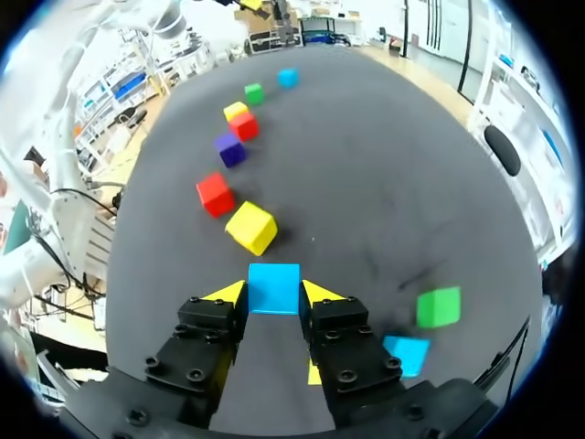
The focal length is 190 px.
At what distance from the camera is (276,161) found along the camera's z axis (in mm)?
232

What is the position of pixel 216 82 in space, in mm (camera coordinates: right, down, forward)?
(-182, -372, 439)

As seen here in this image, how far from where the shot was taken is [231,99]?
1.150 ft

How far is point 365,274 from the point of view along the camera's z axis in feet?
0.495

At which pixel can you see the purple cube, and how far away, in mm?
(230, 149), 220 mm

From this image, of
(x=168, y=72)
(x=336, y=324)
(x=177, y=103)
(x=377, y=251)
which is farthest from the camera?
(x=168, y=72)

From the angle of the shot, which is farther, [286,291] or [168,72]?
[168,72]

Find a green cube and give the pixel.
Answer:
(438,306)

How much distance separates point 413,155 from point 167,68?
2295 mm

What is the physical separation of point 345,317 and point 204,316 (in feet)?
0.184

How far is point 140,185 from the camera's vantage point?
10.50 inches

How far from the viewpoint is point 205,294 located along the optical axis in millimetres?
164

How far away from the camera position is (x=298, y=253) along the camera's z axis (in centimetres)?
17.1

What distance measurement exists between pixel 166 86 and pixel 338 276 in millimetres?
2383

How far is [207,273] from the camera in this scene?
0.572 feet

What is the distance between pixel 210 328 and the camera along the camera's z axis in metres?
0.065

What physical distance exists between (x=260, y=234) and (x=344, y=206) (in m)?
0.090

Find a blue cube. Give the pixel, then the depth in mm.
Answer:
(273, 285), 104 mm

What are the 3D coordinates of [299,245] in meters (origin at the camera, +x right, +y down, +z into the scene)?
(0.018, 0.030, 0.175)

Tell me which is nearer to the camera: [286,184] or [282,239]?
[282,239]
